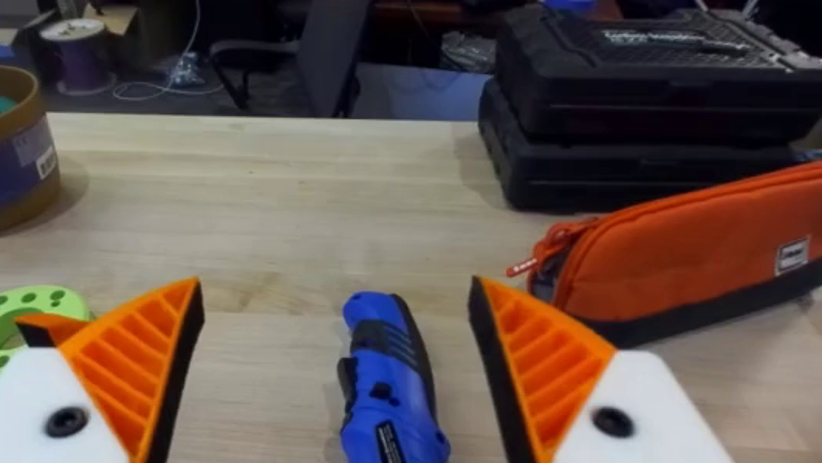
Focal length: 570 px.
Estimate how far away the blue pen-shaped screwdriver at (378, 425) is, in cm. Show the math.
Actual size ≈ 5.0 cm
Opposite edges: (342, 427), (438, 422)
Apparent size = √((438 − 342)² + (427 − 422)²) = 96 px
Distance from the camera = focal length × actual size ÷ apparent size = 570 × 5.0 ÷ 96 = 29.7 cm
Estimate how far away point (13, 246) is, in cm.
46.2
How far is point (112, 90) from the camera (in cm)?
290.3
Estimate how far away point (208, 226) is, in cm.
48.4
